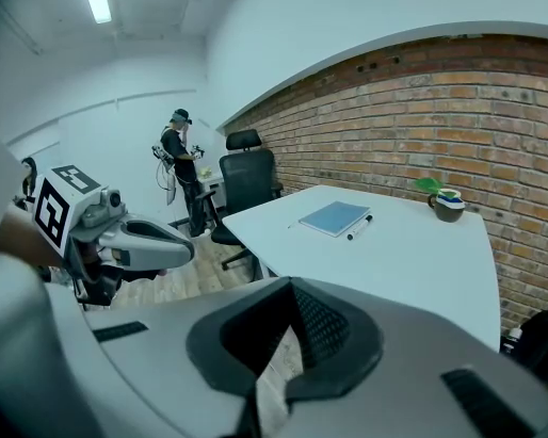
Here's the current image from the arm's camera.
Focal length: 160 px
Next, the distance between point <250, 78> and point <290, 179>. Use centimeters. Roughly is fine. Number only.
100

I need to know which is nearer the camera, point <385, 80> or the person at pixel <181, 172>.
point <385, 80>

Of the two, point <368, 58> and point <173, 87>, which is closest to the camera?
point <368, 58>

